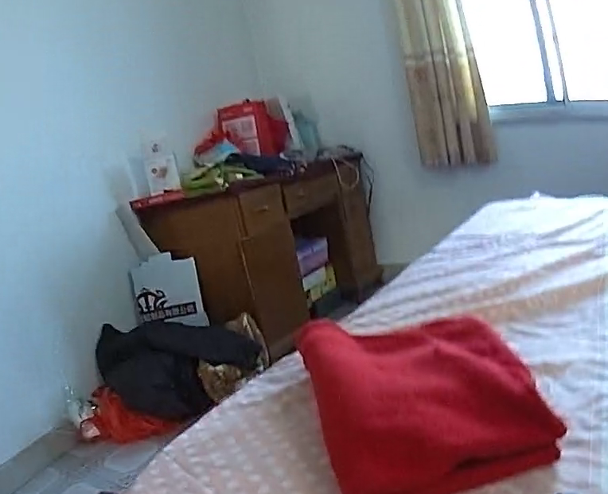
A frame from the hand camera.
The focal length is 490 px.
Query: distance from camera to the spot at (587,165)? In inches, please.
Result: 86.1 inches
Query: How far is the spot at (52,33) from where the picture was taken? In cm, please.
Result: 184.1 centimetres
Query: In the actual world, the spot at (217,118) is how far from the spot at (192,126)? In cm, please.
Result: 19.7 centimetres
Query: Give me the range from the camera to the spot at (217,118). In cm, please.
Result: 264.2 centimetres
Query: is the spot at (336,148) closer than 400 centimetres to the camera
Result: yes
